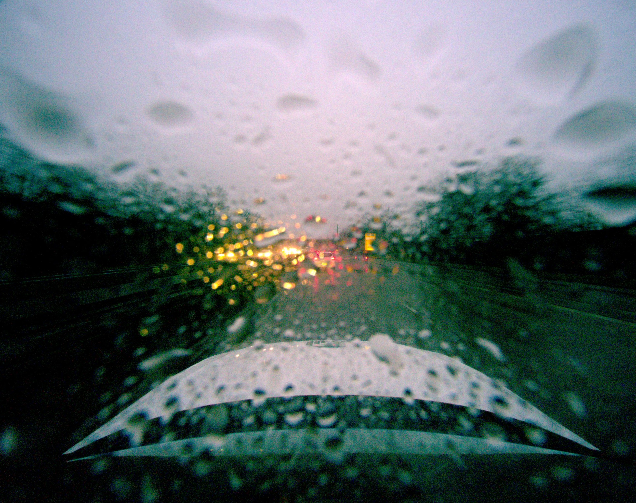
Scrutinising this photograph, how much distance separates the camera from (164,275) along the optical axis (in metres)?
4.39

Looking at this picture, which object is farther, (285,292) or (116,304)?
(285,292)

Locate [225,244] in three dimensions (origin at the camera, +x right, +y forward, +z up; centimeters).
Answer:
(-2096, 5132, 132)

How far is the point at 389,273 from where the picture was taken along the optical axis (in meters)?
59.0

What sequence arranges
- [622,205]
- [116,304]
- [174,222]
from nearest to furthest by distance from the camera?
1. [116,304]
2. [622,205]
3. [174,222]

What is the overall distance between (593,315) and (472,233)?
84.2 feet

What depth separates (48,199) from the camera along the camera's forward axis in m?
18.3

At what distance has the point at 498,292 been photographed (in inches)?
338

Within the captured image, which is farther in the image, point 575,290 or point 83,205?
point 83,205

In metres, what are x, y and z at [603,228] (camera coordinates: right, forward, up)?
(19.02, 16.10, 1.44)

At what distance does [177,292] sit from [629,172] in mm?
24973

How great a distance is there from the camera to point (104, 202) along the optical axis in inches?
848

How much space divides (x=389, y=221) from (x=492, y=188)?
34.7m

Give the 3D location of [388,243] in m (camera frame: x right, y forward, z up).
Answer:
(16.46, 59.32, 1.55)

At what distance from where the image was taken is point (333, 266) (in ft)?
59.0

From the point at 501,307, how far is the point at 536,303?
4.73ft

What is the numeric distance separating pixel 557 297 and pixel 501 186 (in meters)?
21.8

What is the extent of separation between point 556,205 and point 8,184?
138ft

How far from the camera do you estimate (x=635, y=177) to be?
13841mm

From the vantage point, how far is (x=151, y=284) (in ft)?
14.0

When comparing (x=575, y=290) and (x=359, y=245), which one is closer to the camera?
(x=575, y=290)

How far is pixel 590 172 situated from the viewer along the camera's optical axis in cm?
1672

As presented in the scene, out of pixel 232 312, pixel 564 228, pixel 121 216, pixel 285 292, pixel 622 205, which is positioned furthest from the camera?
pixel 121 216
